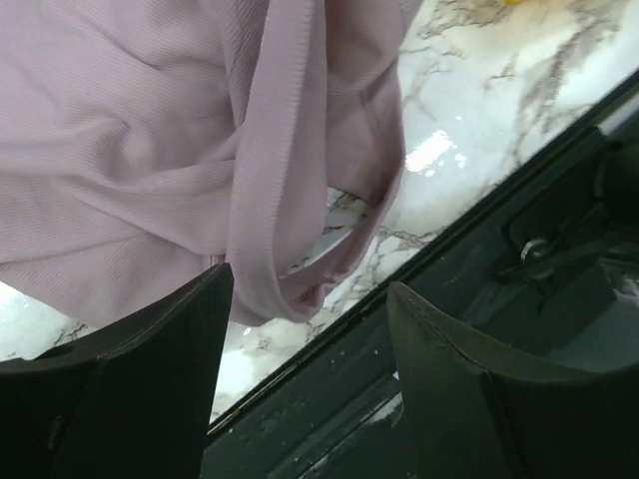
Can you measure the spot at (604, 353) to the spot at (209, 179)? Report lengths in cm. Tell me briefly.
Estimated: 33.8 centimetres.
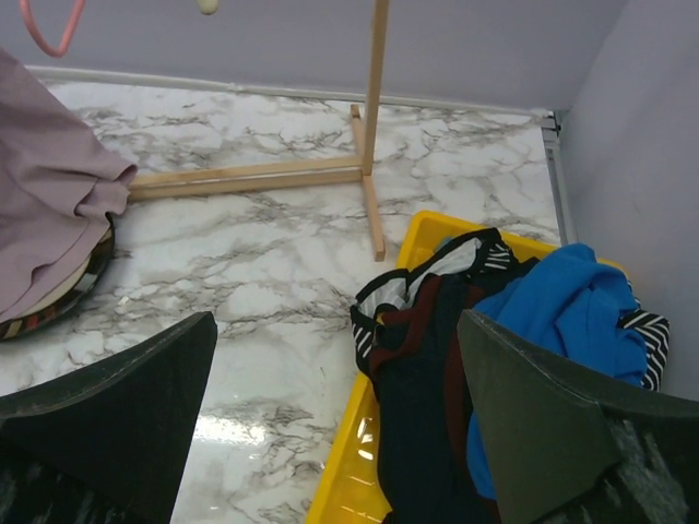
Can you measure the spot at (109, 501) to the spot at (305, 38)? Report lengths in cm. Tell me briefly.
Estimated: 69.0 centimetres.
